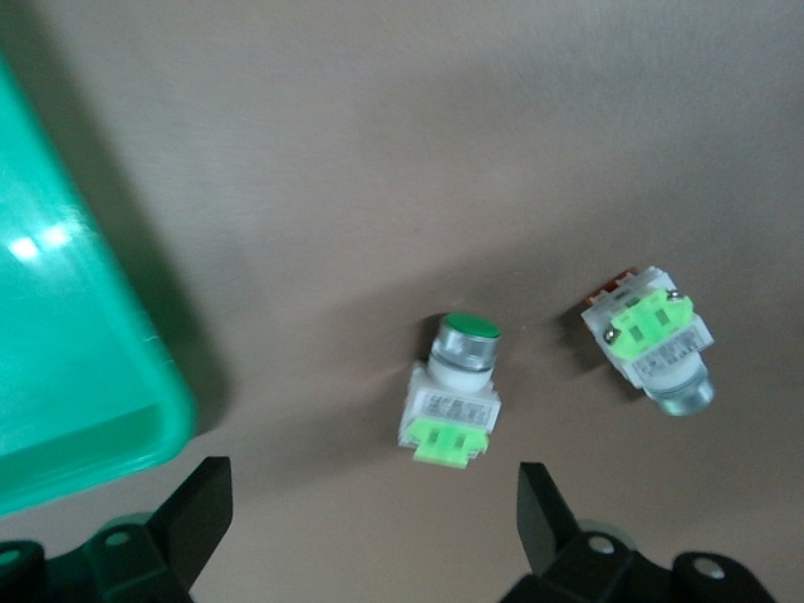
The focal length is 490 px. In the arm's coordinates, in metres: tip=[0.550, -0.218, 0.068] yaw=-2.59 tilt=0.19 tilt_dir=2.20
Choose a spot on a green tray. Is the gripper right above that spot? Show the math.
Green tray: pixel (77, 377)
Spot straight below the gripper: (382, 393)
Error right in the image ~ -0.143 m
Error up in the image ~ 0.013 m
Image right, in the arm's axes = (cos(yaw), sin(yaw)) = (cos(-2.59), sin(-2.59)) = (-0.852, -0.524)
Image up, in the arm's axes = (-sin(yaw), cos(yaw)) = (0.524, -0.852)
Move = error right * image right + error up * image up = -0.143 * (-0.852, -0.524) + 0.013 * (0.524, -0.852) = (0.129, 0.064) m
Target = tip + move = (0.550, -0.218) + (0.129, 0.064) = (0.679, -0.154) m
Distance to move = sqrt(0.129**2 + 0.064**2) = 0.144 m
Lined up (within 0.02 m)? 0.144 >= 0.02, so no
